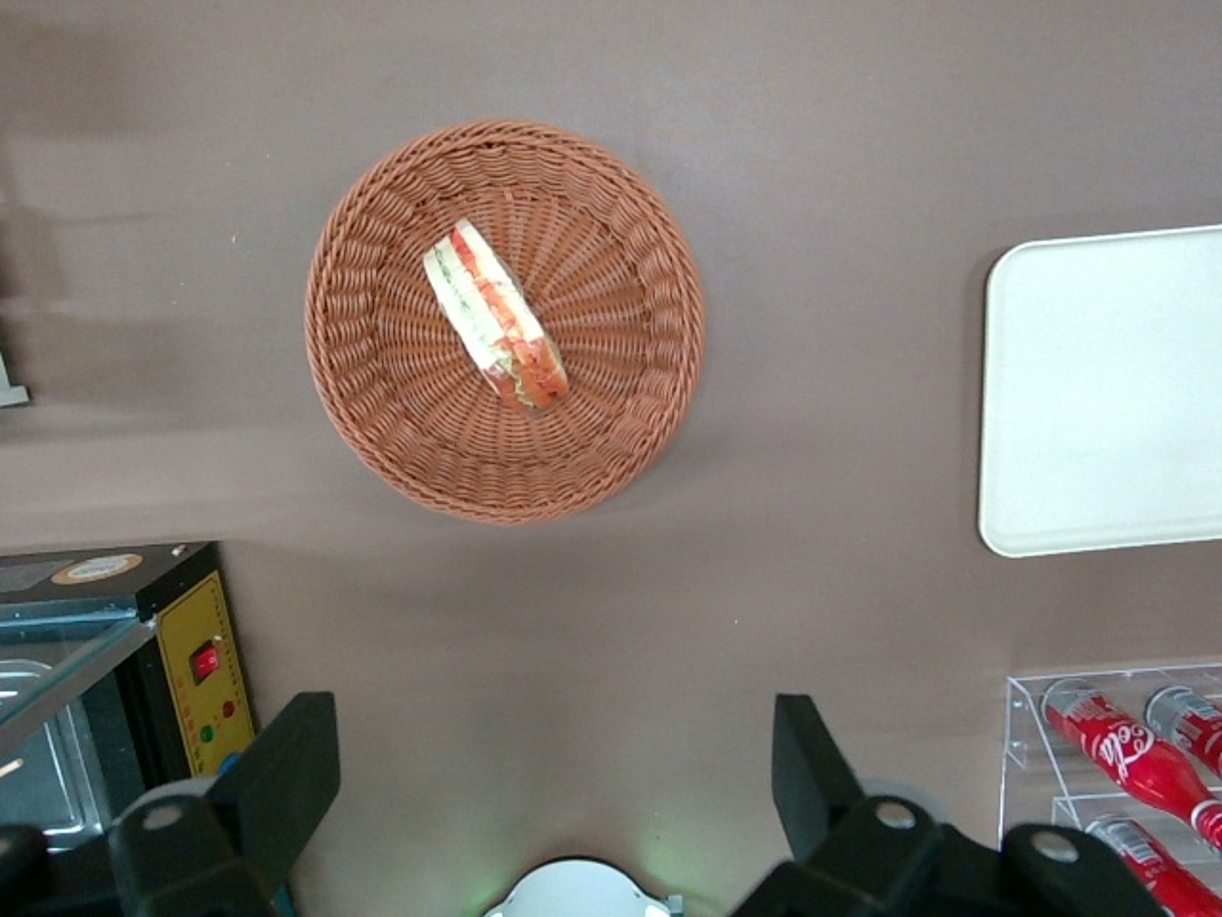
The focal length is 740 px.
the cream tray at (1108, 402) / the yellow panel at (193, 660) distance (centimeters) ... 77.9
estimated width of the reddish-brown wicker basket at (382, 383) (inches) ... 11.6
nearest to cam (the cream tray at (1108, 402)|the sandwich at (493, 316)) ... sandwich
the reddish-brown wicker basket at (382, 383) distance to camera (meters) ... 0.594
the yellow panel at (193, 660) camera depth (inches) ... 23.1
